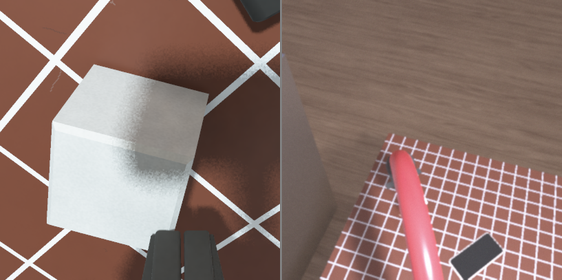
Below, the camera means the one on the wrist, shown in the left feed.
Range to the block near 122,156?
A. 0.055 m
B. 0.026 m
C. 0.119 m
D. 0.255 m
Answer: C
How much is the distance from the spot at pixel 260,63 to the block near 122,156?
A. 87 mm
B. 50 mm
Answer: B
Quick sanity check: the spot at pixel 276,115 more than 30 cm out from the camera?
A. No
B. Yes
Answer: A
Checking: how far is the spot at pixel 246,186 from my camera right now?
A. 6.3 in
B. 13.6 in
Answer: A
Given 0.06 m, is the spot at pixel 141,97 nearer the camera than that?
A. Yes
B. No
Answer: B
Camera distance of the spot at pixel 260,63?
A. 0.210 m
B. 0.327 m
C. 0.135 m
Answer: C
